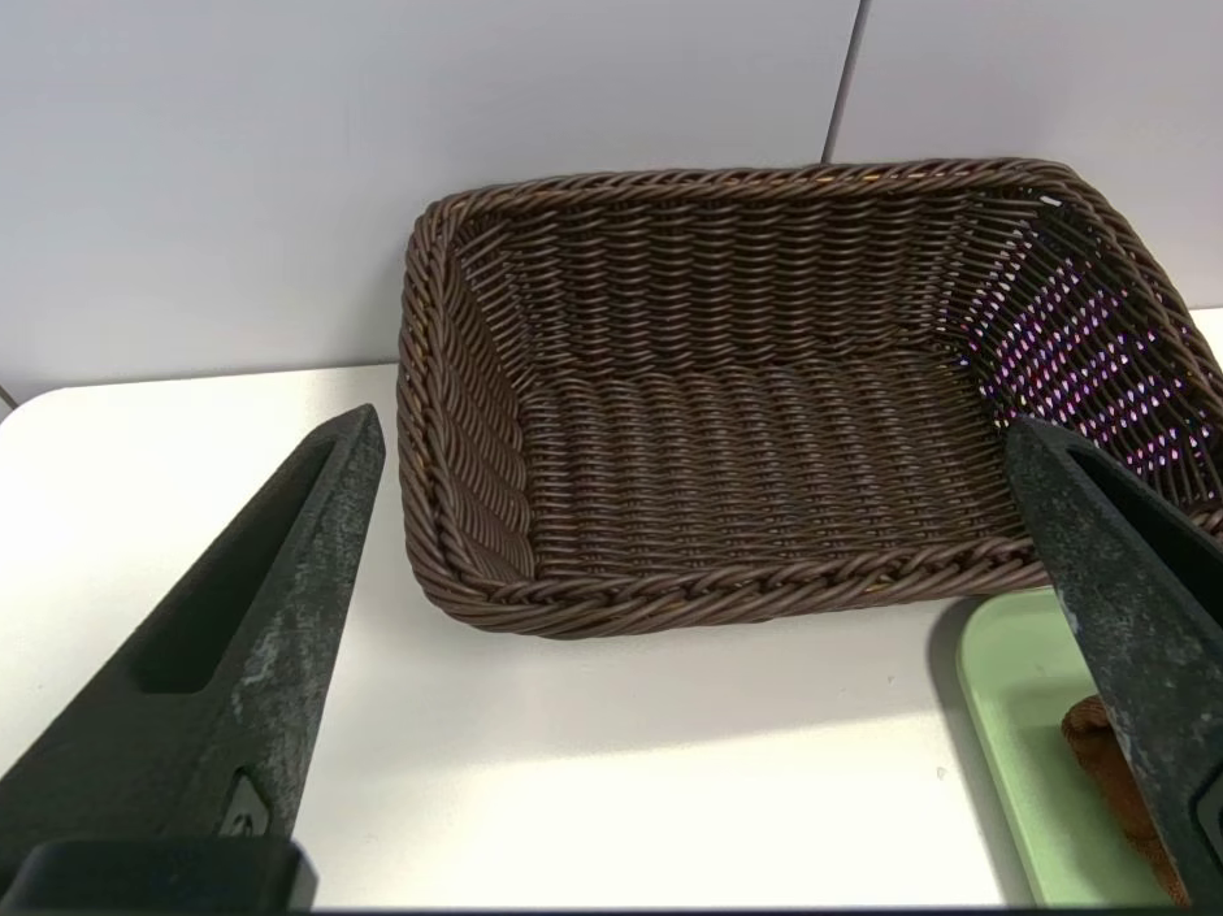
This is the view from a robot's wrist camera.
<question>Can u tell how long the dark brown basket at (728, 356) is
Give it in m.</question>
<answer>0.297 m</answer>
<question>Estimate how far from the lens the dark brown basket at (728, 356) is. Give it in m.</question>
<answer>0.417 m</answer>
